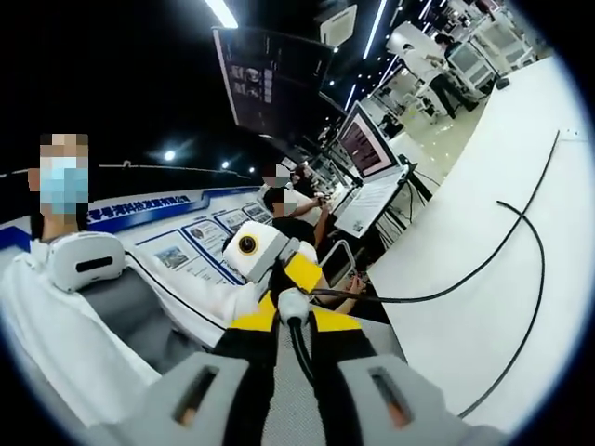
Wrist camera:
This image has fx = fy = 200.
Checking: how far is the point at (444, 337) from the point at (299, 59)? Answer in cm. approx. 68.7 cm
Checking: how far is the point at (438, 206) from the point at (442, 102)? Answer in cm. approx. 314.8 cm
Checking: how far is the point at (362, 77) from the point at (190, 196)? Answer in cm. approx. 496.9 cm
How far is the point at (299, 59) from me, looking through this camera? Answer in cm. approx. 38.8 cm
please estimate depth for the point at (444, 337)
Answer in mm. approx. 208 mm
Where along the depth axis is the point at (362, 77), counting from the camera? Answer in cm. approx. 389.8 cm
